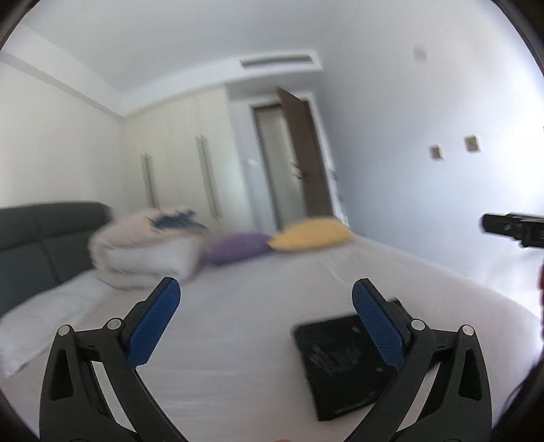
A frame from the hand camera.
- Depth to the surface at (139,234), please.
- 93.5 cm
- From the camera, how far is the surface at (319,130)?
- 288.6 cm
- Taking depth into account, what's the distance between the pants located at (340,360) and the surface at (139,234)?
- 102.8 cm
